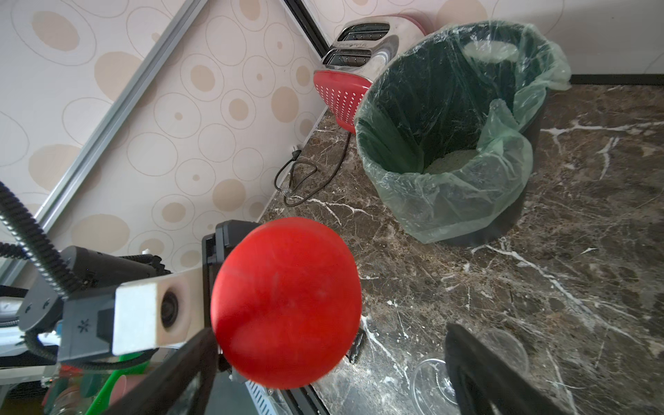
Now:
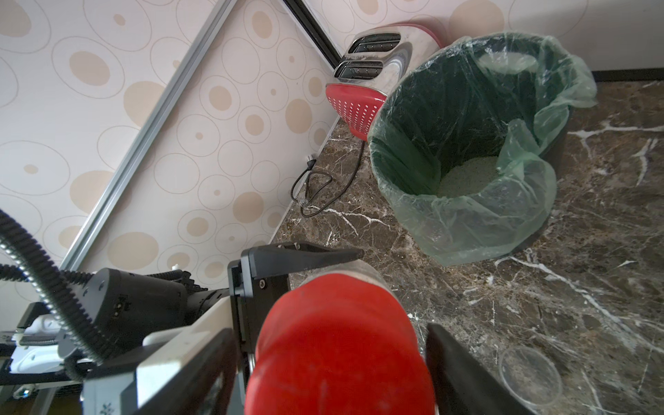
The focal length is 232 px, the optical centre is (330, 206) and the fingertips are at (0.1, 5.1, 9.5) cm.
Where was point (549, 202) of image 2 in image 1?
[526, 175]
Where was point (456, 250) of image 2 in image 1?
[436, 226]
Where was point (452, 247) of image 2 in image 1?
[432, 223]
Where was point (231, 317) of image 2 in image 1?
[206, 283]
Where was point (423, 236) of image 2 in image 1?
[405, 214]
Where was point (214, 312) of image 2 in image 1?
[188, 272]
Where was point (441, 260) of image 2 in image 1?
[422, 238]
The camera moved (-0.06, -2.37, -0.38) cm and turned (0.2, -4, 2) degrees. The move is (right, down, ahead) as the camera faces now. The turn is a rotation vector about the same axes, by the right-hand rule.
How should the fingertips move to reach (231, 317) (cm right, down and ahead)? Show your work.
In image 1: (206, 283)
Lens distortion: small, but non-square pixels can throw off triangulation
Depth by eye ≈ 17.6 cm
Right of the camera ≈ -7.5 cm
Down from the camera ≈ 7.9 cm
From the fingertips = (right, down, depth) − fingertips = (-7.5, 7.9, 17.6) − (0.1, 5.1, 9.5) = (-7.6, 2.8, 8.1) cm
Between the fingers? no
